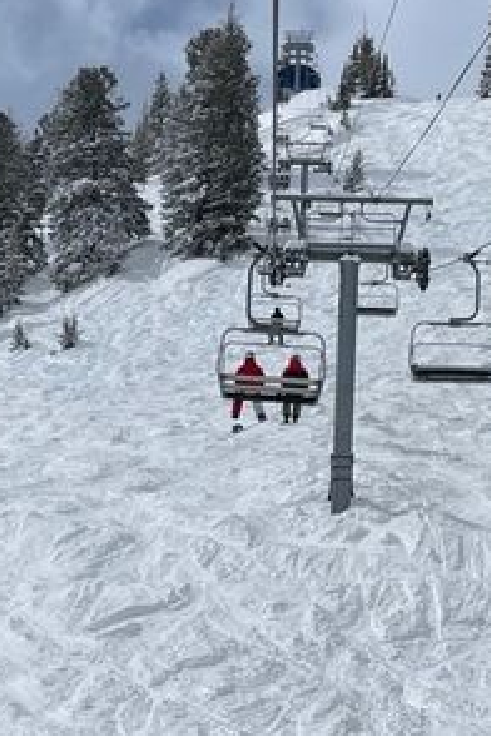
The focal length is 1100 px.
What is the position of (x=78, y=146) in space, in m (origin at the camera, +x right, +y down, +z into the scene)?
(-9.24, -12.33, 60.37)

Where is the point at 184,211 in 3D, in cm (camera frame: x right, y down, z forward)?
(-330, -844, 5863)

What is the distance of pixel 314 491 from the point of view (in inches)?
995

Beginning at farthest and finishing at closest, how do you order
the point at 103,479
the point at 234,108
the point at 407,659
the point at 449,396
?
the point at 234,108, the point at 449,396, the point at 103,479, the point at 407,659

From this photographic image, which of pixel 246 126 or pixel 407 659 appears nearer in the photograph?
pixel 407 659

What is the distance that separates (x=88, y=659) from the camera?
18.0 m

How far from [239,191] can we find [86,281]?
9700 millimetres

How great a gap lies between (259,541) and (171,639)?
438cm

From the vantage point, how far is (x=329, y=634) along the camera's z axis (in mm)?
18575

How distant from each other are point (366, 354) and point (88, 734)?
29096 mm

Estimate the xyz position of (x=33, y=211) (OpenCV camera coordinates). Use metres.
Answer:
(-13.22, -9.82, 68.15)

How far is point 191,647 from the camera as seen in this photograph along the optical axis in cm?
1824

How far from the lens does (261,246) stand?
21888 mm

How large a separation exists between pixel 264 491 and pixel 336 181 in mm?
51753

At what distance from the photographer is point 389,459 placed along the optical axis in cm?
2814

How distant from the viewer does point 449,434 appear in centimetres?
3109

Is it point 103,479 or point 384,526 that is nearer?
point 384,526

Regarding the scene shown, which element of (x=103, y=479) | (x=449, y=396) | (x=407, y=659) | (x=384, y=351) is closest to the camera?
(x=407, y=659)

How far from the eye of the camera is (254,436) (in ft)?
102

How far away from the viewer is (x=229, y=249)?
58368 millimetres

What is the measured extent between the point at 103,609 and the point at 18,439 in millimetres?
14904

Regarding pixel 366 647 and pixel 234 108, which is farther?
pixel 234 108

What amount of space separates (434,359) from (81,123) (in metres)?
43.1
